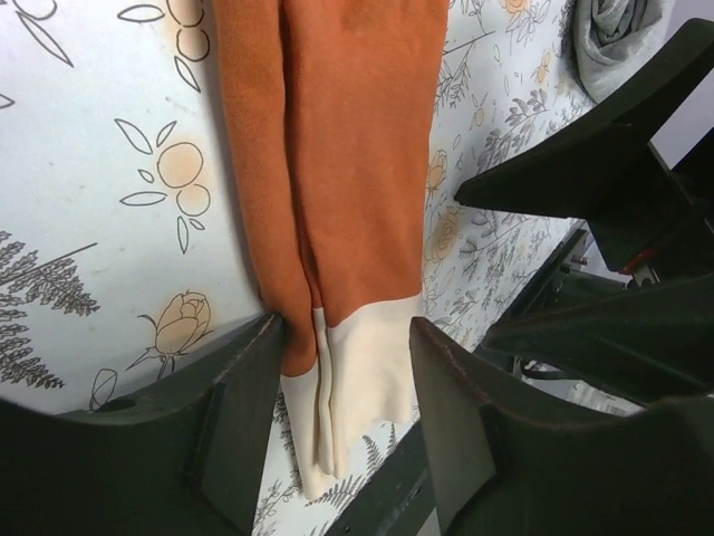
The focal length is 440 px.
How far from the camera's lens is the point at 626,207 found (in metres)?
0.214

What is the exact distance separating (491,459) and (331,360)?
0.108 metres

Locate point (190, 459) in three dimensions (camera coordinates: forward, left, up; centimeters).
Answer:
(6.5, 2.4, -2.8)

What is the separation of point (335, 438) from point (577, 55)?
1.010ft

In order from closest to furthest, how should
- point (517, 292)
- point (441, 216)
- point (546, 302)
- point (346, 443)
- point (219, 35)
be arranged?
point (219, 35)
point (346, 443)
point (441, 216)
point (517, 292)
point (546, 302)

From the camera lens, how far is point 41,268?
0.093 m

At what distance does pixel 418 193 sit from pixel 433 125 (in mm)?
43

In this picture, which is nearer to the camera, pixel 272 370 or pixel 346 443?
pixel 272 370

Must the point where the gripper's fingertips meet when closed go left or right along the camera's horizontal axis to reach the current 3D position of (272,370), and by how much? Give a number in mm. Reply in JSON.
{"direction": "left", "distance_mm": 21}

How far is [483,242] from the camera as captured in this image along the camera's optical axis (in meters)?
0.281

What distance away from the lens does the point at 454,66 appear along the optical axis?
199mm

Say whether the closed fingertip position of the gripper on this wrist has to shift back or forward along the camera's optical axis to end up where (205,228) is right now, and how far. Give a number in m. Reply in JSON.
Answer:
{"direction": "back", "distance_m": 0.028}

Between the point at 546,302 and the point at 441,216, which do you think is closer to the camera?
the point at 441,216

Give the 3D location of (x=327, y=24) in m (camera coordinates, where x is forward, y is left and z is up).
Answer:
(0.120, 0.006, 0.069)

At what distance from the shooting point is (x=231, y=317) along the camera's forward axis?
137 millimetres

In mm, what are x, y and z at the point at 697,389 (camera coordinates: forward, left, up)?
(161, -130, -44)

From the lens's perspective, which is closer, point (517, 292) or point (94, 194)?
point (94, 194)

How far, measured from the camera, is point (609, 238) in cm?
22.3

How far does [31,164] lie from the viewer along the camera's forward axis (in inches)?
3.42

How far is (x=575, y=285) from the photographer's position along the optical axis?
42.4 centimetres

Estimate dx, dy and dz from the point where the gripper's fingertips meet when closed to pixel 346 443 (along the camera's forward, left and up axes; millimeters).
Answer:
(48, -1, -60)

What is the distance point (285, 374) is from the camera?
0.158m

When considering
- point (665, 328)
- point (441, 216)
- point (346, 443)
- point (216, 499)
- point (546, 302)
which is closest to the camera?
point (216, 499)

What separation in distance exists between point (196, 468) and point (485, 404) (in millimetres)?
48

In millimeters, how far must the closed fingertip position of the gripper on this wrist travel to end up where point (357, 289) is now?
20

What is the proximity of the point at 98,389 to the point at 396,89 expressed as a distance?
0.415 feet

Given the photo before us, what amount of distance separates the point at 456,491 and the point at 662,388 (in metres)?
0.138
